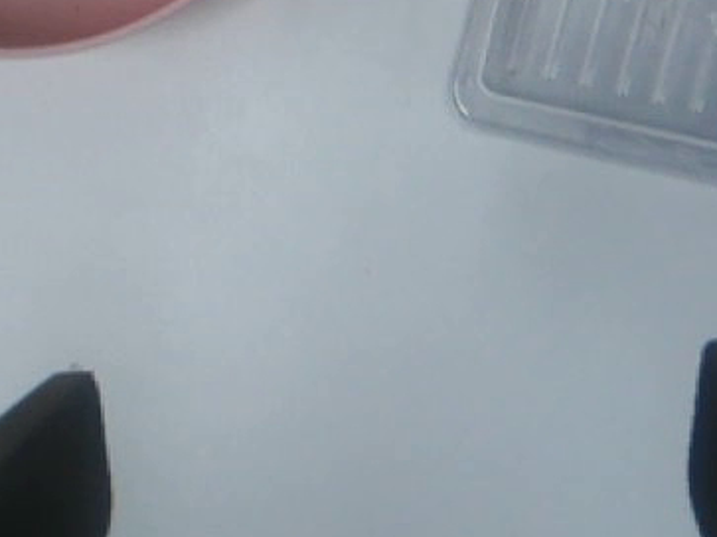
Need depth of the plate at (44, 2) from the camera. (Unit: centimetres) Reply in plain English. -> That's 30.3 centimeters.
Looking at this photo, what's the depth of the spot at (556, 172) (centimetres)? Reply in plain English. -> Its depth is about 30.2 centimeters.
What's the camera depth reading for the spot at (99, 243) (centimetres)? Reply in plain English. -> Depth: 32.8 centimeters.
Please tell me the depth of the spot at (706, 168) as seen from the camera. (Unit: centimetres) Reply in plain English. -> Roughly 29.5 centimeters.
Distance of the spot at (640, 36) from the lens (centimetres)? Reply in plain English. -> The depth is 28.9 centimeters.
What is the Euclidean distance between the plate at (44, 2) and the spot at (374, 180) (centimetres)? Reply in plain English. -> Straight line: 11.6 centimeters.
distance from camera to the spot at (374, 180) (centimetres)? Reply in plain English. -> About 31.1 centimeters.
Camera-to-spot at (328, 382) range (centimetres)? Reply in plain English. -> 32.9 centimeters.
